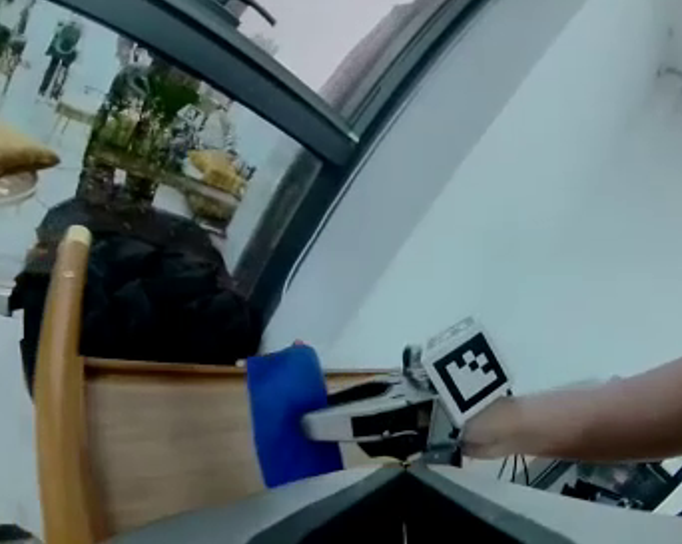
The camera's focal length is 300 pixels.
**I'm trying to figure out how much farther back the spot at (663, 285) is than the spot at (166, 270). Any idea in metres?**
0.253

